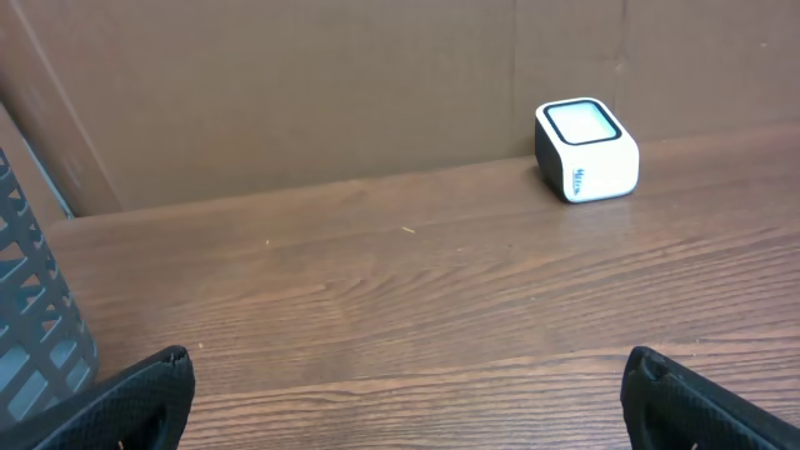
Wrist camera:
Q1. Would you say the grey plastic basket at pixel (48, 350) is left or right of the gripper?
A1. Left.

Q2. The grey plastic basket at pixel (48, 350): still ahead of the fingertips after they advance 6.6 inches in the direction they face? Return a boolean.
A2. False

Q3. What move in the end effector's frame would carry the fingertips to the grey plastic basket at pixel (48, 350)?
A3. 8.6 inches to the left; 4.2 inches down; 4.6 inches forward.

